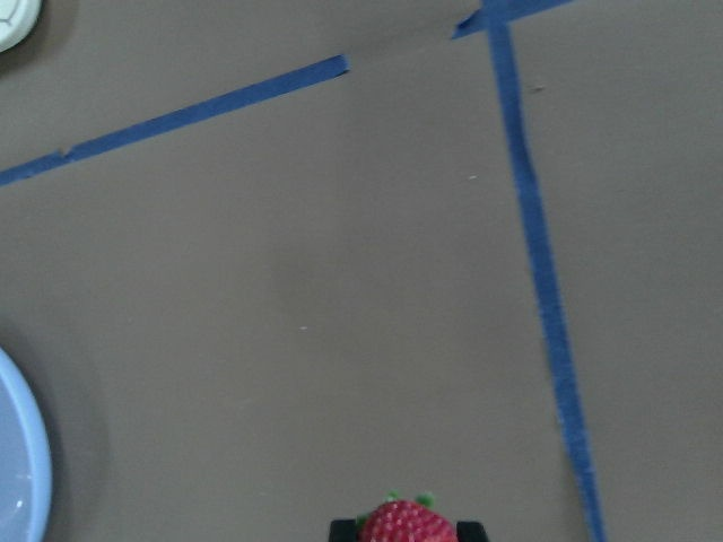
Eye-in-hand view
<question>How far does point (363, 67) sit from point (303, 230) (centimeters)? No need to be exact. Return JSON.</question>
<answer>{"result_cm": 8}</answer>
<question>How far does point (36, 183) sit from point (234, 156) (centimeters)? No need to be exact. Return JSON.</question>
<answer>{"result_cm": 15}</answer>
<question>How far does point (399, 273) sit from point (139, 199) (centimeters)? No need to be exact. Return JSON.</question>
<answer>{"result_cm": 16}</answer>
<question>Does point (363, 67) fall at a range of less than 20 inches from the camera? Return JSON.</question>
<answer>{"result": true}</answer>
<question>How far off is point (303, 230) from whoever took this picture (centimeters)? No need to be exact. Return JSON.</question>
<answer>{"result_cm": 27}</answer>
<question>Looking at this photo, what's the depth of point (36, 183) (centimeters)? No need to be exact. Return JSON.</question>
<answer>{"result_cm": 33}</answer>
